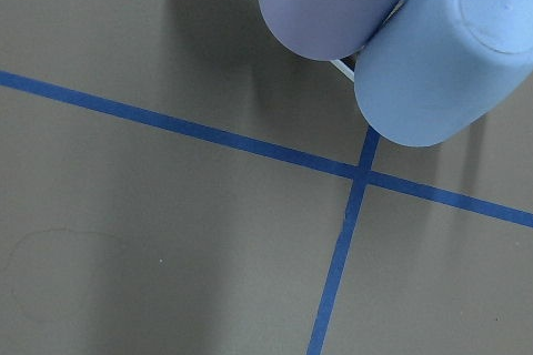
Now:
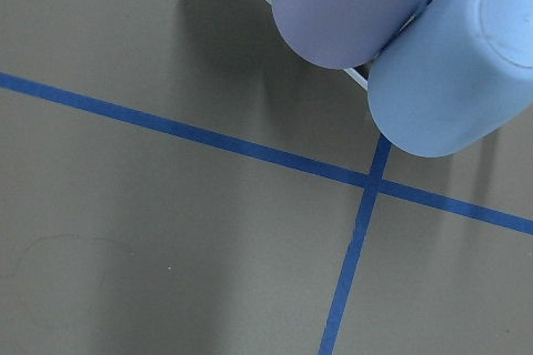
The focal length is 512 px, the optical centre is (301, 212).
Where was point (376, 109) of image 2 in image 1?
[363, 100]
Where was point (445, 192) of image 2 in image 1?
[433, 183]
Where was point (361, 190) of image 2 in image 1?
[350, 181]
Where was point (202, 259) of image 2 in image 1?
[193, 251]
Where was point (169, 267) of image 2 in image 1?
[160, 260]
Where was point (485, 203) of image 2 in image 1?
[473, 193]
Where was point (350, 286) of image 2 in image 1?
[340, 277]
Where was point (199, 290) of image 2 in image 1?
[190, 282]
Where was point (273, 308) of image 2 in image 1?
[265, 300]
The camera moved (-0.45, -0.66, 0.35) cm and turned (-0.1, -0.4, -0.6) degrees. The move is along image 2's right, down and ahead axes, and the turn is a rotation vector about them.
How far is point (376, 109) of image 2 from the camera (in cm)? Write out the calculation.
In image 1: (363, 100)
Lens distortion: small
Without the rotation = (363, 100) rotated by (0.1, 0.4, 0.6) degrees = (368, 100)
Shift in y = 100 − 109 = -9 px, too small to triangulate
Depth ≈ 29.3 cm
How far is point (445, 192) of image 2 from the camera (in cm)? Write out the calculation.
In image 1: (433, 183)
Lens distortion: small
Without the rotation = (433, 183) rotated by (0.1, 0.4, 0.6) degrees = (437, 183)
Shift in y = 183 − 192 = -9 px, too small to triangulate
Depth ≈ 37.1 cm
